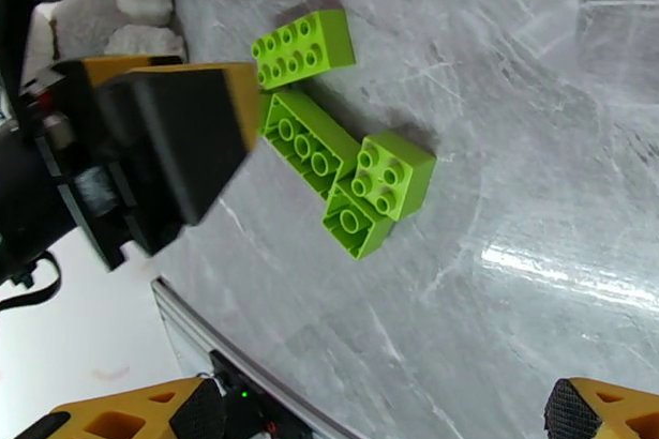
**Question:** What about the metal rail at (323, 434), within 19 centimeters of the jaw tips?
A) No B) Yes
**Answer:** A)

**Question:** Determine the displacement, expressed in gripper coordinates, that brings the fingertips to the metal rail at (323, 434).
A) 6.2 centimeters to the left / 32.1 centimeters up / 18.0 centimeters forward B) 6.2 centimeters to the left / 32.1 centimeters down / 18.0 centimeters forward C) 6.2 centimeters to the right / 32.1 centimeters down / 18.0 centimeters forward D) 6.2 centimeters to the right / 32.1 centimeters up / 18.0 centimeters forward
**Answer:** B)

